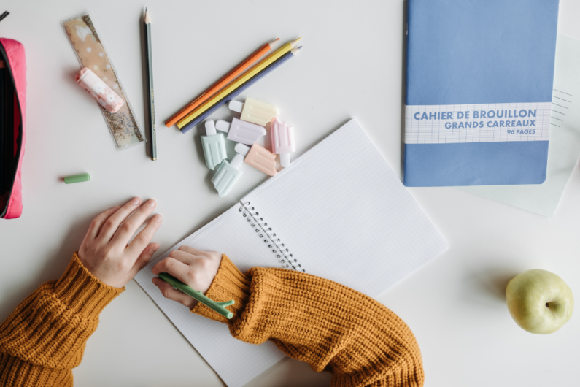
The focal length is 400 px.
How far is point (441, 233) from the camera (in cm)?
48.0
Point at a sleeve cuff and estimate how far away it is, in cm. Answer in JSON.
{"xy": [84, 290], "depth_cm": 44.3}
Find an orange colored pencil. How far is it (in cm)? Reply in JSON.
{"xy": [220, 83], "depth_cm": 44.1}
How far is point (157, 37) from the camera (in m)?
0.439
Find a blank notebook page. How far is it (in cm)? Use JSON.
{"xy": [347, 214], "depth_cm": 46.8}
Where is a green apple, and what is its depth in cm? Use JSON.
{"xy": [539, 301], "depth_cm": 44.9}
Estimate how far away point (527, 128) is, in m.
0.461
